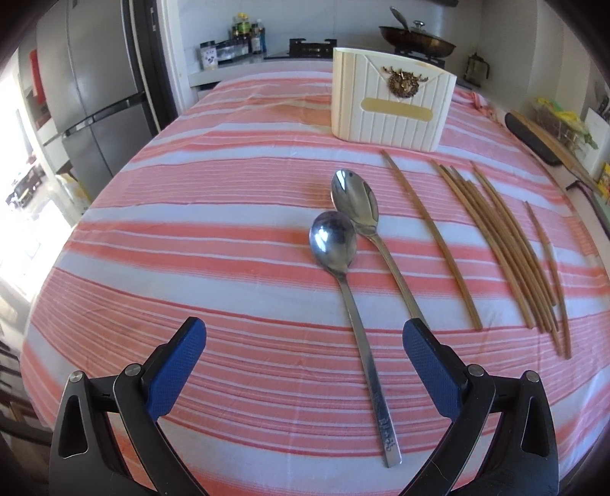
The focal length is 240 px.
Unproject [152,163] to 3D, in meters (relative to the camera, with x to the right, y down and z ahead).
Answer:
(-0.224, -0.133, 0.280)

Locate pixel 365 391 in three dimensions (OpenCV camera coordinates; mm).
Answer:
(36, 81, 116)

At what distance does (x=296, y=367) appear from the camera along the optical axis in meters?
0.13

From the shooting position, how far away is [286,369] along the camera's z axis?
4.98 inches

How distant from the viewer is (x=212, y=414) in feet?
0.35

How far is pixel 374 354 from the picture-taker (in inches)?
5.13

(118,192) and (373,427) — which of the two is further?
(118,192)

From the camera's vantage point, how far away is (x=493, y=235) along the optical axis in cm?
18.7

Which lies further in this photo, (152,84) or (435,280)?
(152,84)

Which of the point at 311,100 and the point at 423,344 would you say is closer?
the point at 423,344

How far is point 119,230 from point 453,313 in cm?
32.3

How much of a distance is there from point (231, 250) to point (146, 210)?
12.8cm

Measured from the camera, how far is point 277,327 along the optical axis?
0.469ft

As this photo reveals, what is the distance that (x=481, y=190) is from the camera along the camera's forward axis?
0.759 ft

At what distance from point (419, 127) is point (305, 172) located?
171 mm

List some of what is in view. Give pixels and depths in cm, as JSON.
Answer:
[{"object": "white box", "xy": [392, 111], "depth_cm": 24.1}]

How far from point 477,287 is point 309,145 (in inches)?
9.63

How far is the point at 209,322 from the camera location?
144 millimetres
